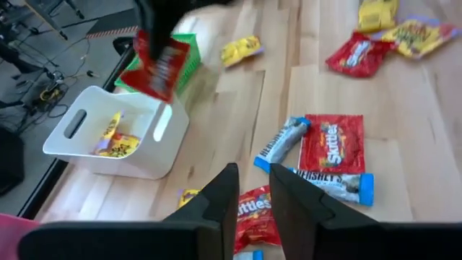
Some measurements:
Operator: If you spun the picture half a turn, which of the yellow Sour Patch packet at (x=244, y=48) or the red packet at (x=333, y=141) would sit lower in the frame?
Robot: the yellow Sour Patch packet
Operator: Consider two statements: the red packet at (x=333, y=141) is to the right of the yellow Sour Patch packet at (x=244, y=48), and the red packet at (x=333, y=141) is to the left of the yellow Sour Patch packet at (x=244, y=48). Which statement fails, the second claim or the first claim?
Robot: the second claim
Operator: If the robot grabbed the red packet at (x=333, y=141) when it meant to grab the yellow Sour Patch packet at (x=244, y=48), did it err to the right or left?
Robot: right
Operator: Suppose a depth-based mist overlay is applied to the picture. Which of the red packet at (x=333, y=141) or the yellow Sour Patch packet at (x=244, y=48) would be hidden more by the mist?
Robot: the yellow Sour Patch packet
Operator: Calling sorted(objects, key=lambda o: o.y) on pixel coordinates with y pointing down, which is last, the yellow Sour Patch packet at (x=244, y=48) or the red packet at (x=333, y=141)?
Robot: the red packet
Operator: To make 'the yellow Sour Patch packet at (x=244, y=48) is ___ the camera than the red packet at (x=333, y=141)' false, which would you put in the blank, closer to or farther from?
Robot: closer to
